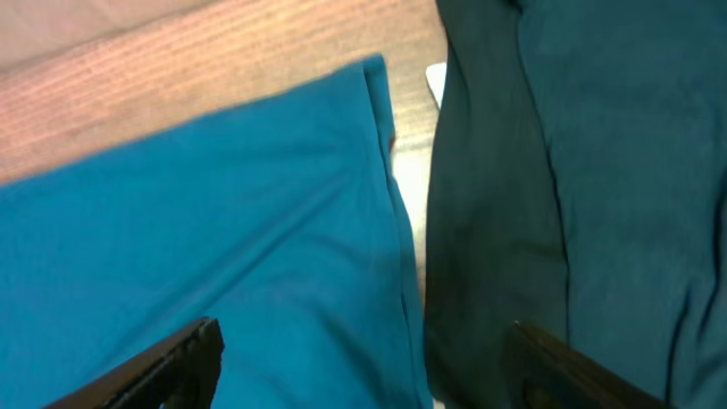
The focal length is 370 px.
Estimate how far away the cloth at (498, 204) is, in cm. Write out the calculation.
Physical size ~ 8.8 cm
Edges: (429, 203), (557, 205)
Size in the image = sqrt((557 - 429)**2 + (205 - 203)**2) = 128 px
Depth = focal length * physical size / size in the image = 370 * 8.8 / 128 = 25.4 cm
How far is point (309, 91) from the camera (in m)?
0.297
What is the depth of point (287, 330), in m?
0.282
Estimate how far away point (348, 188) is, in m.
0.286
